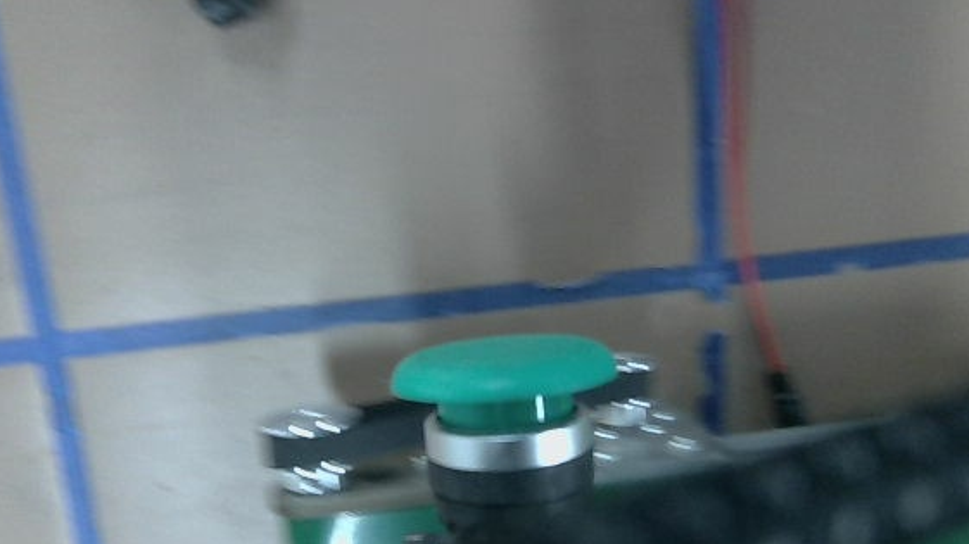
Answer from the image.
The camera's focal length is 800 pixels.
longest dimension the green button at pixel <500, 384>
around 52 mm
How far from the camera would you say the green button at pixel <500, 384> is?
around 185 mm
